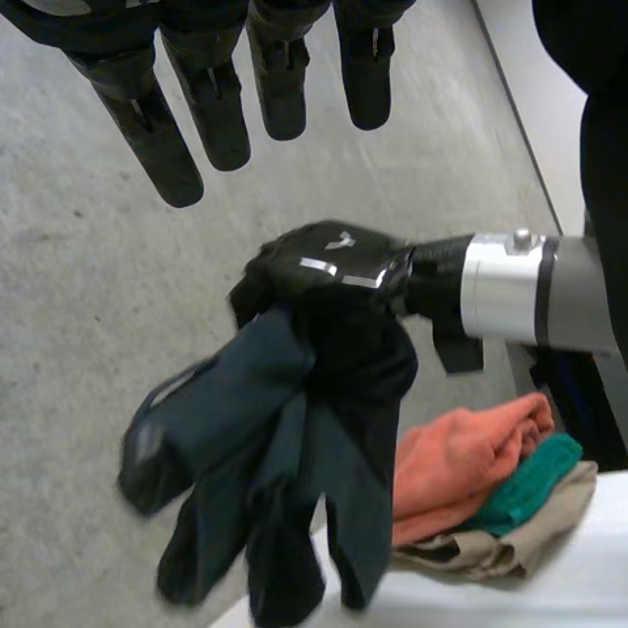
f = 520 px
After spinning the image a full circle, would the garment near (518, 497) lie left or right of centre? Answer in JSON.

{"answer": "right"}

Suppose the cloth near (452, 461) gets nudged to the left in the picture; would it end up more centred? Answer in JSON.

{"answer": "yes"}

